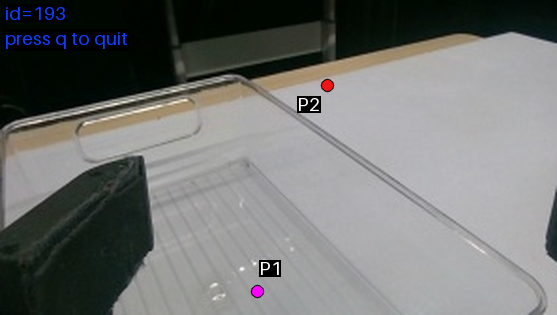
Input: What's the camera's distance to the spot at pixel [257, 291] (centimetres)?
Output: 24.0
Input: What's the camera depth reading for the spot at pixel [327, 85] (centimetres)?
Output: 49.9
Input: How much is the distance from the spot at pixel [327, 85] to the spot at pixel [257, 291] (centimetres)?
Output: 31.6
